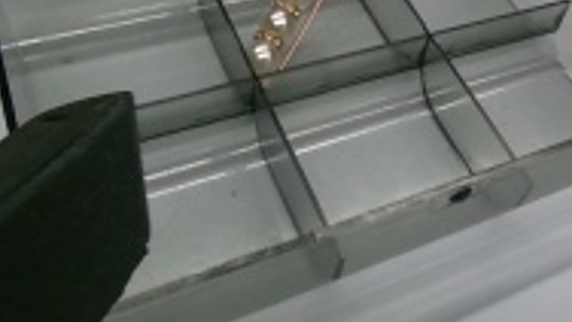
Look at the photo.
Estimate depth: the point at (x=211, y=116). Tell me briefly. Answer: Somewhere near 20.8 centimeters.
What's the z-distance of the point at (x=366, y=183) from the camera? Tell me briefly. Answer: 20.5 centimeters or so.
Would the point at (x=460, y=226) be more than 30 centimeters from the camera in this shot? Reply YES or NO. Answer: NO.
Tell me the distance from the viewpoint to the point at (x=533, y=116). Answer in a sentence. Answer: It's 22.0 centimeters away.
Need to know the nearer one: the point at (x=296, y=220) or the point at (x=114, y=47). Tell me briefly. Answer: Closer: the point at (x=296, y=220)
Give me the depth of the point at (x=257, y=135). Tell me briefly. Answer: Estimated at 21.0 centimeters.
From the point at (x=114, y=47), how far is the point at (x=460, y=226)? Answer in a sentence. Answer: They're about 12.7 centimeters apart.
